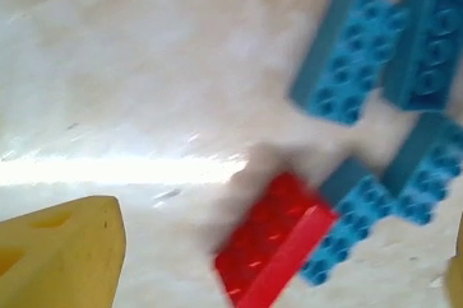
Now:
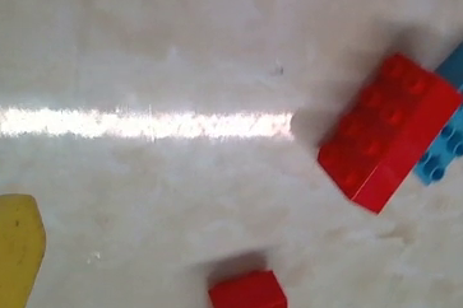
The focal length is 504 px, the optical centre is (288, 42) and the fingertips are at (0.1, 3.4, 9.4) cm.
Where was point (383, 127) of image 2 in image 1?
[265, 242]
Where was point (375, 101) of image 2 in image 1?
[263, 216]
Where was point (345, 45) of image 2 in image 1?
[235, 167]
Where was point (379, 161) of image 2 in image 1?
[261, 271]
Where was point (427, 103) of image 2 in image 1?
[302, 223]
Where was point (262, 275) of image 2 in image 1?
out of view
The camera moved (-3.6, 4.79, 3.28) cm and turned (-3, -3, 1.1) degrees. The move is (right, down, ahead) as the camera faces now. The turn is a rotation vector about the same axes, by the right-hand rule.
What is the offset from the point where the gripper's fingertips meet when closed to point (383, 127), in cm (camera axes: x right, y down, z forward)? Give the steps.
In image 1: (265, 242)
Lens distortion: small
Corrected for the turn = (265, 242) rotated by (3, 3, -1.1) degrees = (295, 212)
Parallax in x = 295 − 383 = -88 px
Pixels from centre = 295 − 288 = 7 px
Depth = (focal length × move right − pixels from centre × move ahead) ÷ parallax = (504 × (-3.6) − 7 × 3.28) ÷ (-88) = (-1814.4 − 22.96) ÷ (-88) = -1837.36 ÷ (-88) = 20.9 cm
Right of the camera = (x − centre x) × depth ÷ focal length = (383 − 288) × 20.9 ÷ 504 = 3.9 cm
Down from the camera = (y − centre y) × depth ÷ focal length = (127 − 42) × 20.9 ÷ 504 = 3.5 cm
Offset = (right, down, depth) − fingertips = (3.9, 3.5, 20.9) − (0.1, 3.4, 9.4) = (3.8, 0.1, 11.5) cm
Between the fingers? no
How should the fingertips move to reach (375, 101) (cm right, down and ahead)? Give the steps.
In image 1: (263, 216)
Lens distortion: small
Corrected for the turn = (263, 216) rotated by (3, 3, -1.1) degrees = (293, 187)
Parallax in y = 187 − 101 = 86 px
Pixels from centre = 187 − 42 = 145 px
Depth = (focal length × move down − pixels from centre × move ahead) ÷ parallax = (504 × 4.79 − 145 × 3.28) ÷ 86 = (2414.16 − 475.6) ÷ 86 = 1938.56 ÷ 86 = 22.5 cm
Right of the camera = (x − centre x) × depth ÷ focal length = (375 − 288) × 22.5 ÷ 504 = 3.9 cm
Down from the camera = (y − centre y) × depth ÷ focal length = (101 − 42) × 22.5 ÷ 504 = 2.6 cm
Offset = (right, down, depth) − fingertips = (3.9, 2.6, 22.5) − (0.1, 3.4, 9.4) = (3.8, -0.8, 13.1) cm
Between the fingers? no
